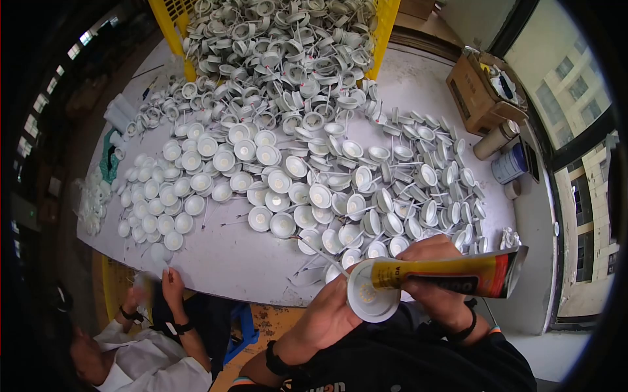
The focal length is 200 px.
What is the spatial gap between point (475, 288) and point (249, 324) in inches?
46.85

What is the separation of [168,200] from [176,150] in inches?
7.32

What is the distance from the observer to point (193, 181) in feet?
1.768

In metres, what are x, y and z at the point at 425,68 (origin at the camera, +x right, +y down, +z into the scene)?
(0.596, -0.692, 0.838)

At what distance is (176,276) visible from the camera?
427 millimetres

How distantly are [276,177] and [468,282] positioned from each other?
20.66 inches

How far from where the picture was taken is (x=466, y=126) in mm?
703

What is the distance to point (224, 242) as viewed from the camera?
0.548m

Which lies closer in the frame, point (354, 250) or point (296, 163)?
point (354, 250)

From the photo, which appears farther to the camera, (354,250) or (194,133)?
(194,133)

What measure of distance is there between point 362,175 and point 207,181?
1.586 ft

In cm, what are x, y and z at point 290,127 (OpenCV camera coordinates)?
(-9.3, -22.1, 65.4)

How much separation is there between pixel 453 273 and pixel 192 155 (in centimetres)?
73.2

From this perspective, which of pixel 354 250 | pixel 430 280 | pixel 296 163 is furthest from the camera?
pixel 296 163

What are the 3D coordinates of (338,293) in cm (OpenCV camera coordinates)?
(2.1, 10.3, 18.6)

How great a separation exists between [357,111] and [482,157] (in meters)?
0.600

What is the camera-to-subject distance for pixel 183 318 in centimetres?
38.4

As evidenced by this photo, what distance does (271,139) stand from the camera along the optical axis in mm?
636

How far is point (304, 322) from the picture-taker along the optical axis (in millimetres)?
202

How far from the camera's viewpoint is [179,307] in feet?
1.266

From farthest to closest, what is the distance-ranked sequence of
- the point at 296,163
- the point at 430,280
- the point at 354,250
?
the point at 296,163 → the point at 354,250 → the point at 430,280

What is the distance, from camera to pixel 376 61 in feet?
1.994
